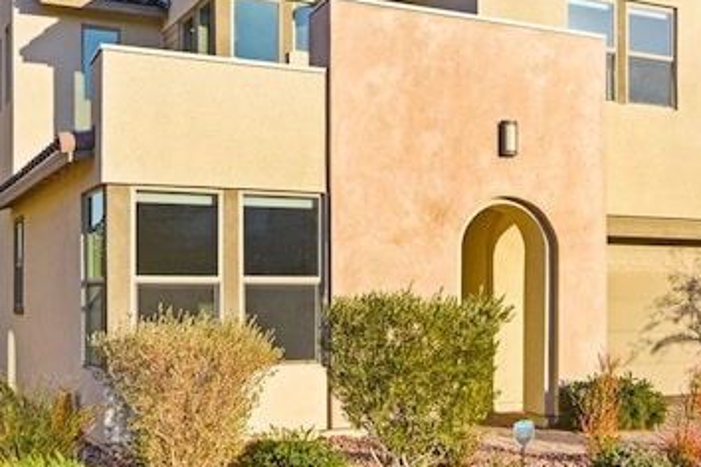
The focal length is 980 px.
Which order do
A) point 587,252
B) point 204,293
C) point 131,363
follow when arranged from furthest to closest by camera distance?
point 587,252
point 204,293
point 131,363

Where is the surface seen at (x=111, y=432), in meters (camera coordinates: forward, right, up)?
(10.90, -2.57, -2.16)

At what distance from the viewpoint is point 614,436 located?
10.9 m

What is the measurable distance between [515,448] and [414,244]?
286cm

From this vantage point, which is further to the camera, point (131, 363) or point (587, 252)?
point (587, 252)

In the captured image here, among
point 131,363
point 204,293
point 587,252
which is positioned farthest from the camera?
point 587,252

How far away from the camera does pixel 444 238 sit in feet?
41.4

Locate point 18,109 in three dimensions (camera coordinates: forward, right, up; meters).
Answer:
(17.19, -5.54, 2.08)

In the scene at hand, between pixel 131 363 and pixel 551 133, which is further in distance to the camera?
pixel 551 133

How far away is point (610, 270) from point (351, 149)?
5.68 m

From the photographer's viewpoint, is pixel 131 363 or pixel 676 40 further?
pixel 676 40

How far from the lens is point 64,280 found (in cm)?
1311

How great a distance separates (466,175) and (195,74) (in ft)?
12.0

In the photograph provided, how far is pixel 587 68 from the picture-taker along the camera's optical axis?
45.1 feet

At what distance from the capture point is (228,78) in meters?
11.7

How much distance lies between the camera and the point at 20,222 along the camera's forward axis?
667 inches

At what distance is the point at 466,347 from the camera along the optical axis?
9027 mm

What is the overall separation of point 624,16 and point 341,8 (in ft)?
17.7

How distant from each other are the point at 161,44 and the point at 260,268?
304 inches

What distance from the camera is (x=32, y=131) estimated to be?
56.5ft

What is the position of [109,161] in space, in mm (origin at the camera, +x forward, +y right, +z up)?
(11068, -2614, 788)

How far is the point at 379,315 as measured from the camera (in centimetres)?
893

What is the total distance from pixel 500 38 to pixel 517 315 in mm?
4348
